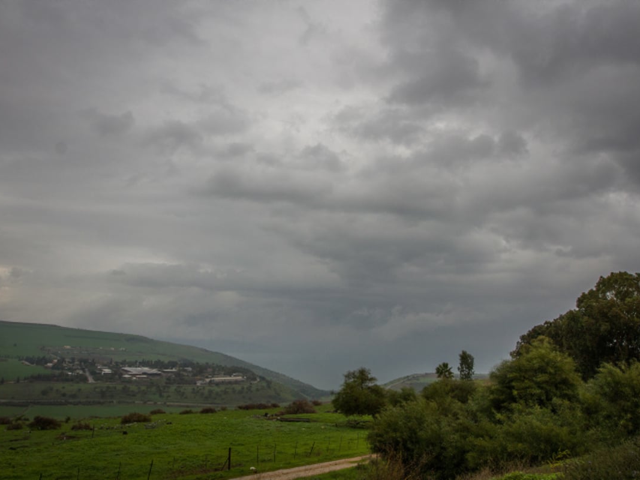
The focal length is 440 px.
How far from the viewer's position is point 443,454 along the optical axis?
30.6 m

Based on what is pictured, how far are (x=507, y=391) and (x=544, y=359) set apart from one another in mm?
4249

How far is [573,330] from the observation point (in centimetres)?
7691

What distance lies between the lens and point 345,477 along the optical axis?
3638cm

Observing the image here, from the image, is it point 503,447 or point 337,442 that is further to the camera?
point 337,442

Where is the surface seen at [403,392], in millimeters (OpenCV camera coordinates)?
(14413, 26289, 76786)

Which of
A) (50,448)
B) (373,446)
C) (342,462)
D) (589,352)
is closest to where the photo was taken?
(373,446)

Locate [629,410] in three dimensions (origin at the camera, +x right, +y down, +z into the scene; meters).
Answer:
(18.41, 10.15, 26.96)

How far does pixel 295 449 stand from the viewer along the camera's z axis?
50.7m

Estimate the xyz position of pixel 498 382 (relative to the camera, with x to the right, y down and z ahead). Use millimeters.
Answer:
(16188, 12908, 40689)

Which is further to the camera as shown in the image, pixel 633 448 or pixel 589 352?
pixel 589 352

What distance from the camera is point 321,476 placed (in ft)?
120

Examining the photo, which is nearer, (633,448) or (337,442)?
(633,448)

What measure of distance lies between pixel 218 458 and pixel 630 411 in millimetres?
37203

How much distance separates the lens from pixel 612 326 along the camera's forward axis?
71379 millimetres

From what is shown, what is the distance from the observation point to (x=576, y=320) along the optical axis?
3009 inches

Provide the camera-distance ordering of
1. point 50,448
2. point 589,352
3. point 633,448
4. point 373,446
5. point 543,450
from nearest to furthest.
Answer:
point 633,448
point 543,450
point 373,446
point 50,448
point 589,352

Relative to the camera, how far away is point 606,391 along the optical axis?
28.7 meters

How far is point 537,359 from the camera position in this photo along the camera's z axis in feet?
128

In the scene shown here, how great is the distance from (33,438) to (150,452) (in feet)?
95.6

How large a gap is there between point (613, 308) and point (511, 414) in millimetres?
47154

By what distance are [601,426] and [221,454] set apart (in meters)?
36.8

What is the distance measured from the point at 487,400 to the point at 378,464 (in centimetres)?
1818
